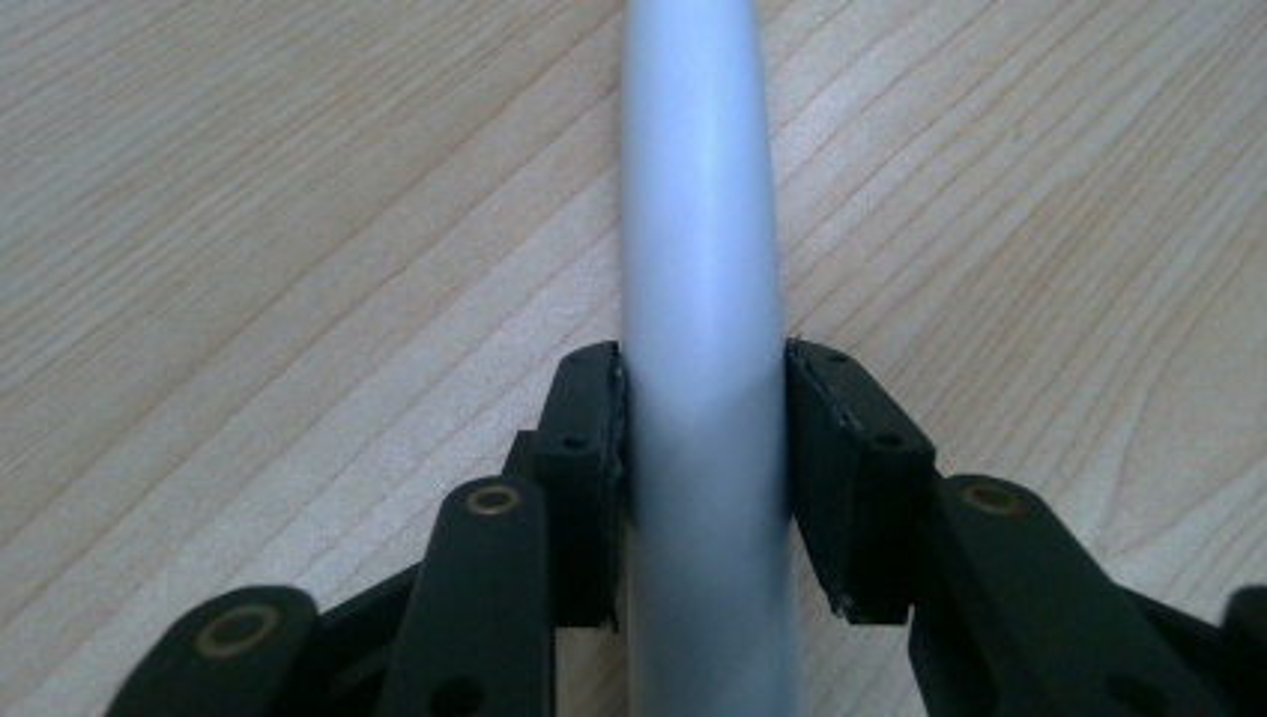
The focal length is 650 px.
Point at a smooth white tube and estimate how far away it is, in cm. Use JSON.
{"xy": [715, 652], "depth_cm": 8.2}
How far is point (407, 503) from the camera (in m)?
0.110
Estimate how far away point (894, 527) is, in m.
0.073
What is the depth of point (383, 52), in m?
0.120
